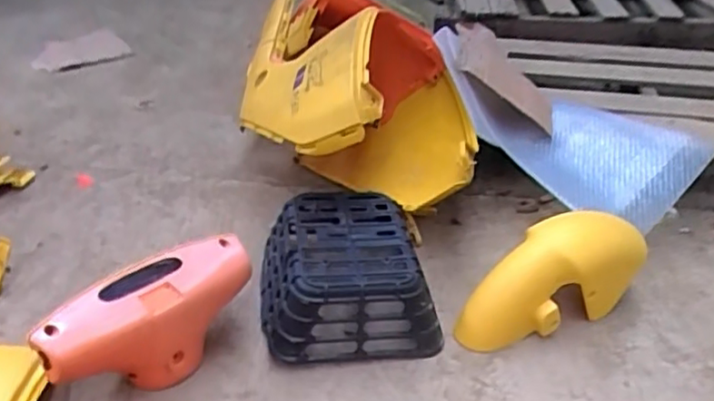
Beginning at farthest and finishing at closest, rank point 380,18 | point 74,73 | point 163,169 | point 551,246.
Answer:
point 74,73 → point 163,169 → point 380,18 → point 551,246

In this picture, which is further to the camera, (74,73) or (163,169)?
(74,73)

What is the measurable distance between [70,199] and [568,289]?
40.74 inches

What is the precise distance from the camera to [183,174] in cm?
151.2

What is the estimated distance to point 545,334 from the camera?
3.174ft

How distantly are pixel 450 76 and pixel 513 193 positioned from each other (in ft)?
0.954

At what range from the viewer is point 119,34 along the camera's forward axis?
2.378m

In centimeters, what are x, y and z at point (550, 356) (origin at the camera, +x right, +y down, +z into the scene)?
(28.8, 23.1, 94.4)

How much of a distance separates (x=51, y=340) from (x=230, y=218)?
0.542 m

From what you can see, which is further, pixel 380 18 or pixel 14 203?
pixel 14 203

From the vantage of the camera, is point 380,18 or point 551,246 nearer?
point 551,246

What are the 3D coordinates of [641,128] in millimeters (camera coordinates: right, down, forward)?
(558, -142, 1245)

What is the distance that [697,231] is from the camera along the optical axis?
1.189 m

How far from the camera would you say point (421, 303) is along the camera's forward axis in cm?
92.9

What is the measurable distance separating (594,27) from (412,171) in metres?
0.814

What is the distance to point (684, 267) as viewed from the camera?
1.106 m

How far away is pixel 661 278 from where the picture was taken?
1.084 m

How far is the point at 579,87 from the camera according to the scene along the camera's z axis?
153.6 centimetres

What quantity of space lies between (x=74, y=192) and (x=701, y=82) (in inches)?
57.30

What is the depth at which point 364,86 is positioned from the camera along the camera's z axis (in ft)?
3.316

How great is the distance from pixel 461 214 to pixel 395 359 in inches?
15.63

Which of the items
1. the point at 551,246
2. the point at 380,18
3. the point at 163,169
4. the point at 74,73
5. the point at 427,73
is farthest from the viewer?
the point at 74,73

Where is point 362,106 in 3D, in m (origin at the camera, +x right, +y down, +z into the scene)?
(0.009, -0.143, 0.964)
